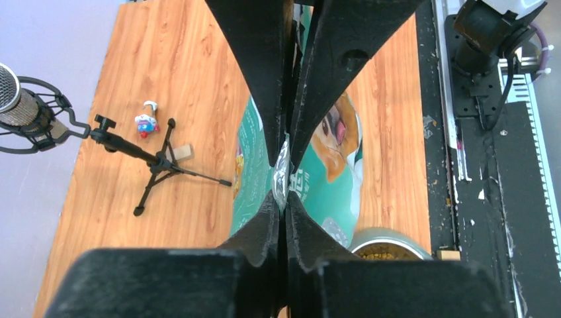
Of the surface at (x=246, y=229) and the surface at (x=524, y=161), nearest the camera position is the surface at (x=246, y=229).
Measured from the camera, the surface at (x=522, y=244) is 39.5 cm away.
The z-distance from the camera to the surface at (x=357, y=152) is 31.2 cm.
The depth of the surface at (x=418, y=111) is 48.4 cm.
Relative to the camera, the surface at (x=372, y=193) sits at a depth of 46.3 cm.
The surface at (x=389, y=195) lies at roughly 45.7 cm from the camera.
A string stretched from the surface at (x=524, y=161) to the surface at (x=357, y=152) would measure 30.1 cm.
